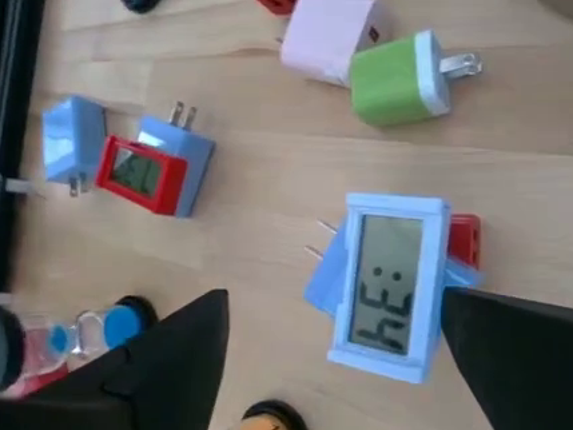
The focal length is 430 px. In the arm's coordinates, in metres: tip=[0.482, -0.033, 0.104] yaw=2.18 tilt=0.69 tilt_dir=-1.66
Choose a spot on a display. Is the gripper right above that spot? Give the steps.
Display: at (379, 329)
Spot straight below the gripper: (404, 296)
Error right in the image ~ -0.009 m
Error up in the image ~ -0.012 m
Image right, in the arm's axes = (cos(yaw), sin(yaw)) = (cos(2.18), sin(2.18)) = (-0.572, 0.820)
Image up, in the arm's axes = (-sin(yaw), cos(yaw)) = (-0.820, -0.572)
Move = error right * image right + error up * image up = -0.009 * (-0.572, 0.820) + (-0.012) * (-0.820, -0.572) = (0.015, -0.001) m
Target = tip + move = (0.482, -0.033) + (0.015, -0.001) = (0.497, -0.034) m
Length of the move = sqrt(0.015**2 + (-0.001)**2) = 0.015 m
Lined up (within 0.02 m)? 0.015 < 0.02, so yes
